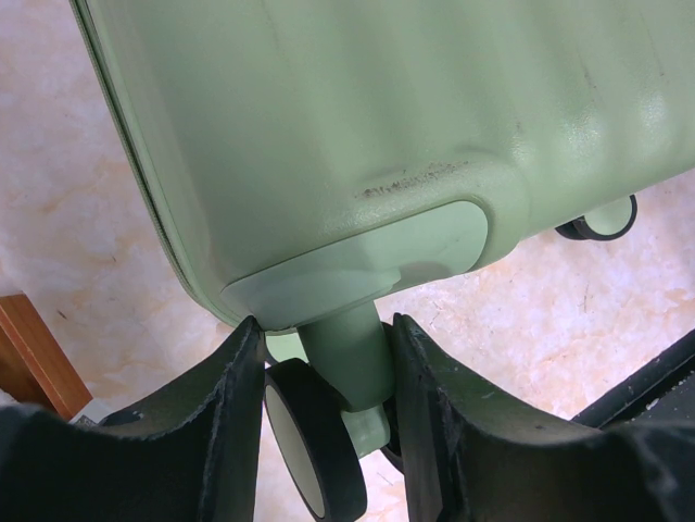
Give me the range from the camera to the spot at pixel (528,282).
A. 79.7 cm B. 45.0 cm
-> B
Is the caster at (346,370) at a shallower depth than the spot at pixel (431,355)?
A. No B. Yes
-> A
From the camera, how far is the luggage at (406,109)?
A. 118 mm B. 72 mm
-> A
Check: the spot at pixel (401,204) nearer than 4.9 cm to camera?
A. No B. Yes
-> A
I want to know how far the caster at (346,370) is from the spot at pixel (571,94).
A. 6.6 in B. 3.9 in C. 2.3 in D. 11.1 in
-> B
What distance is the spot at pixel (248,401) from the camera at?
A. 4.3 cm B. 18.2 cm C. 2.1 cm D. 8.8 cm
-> D
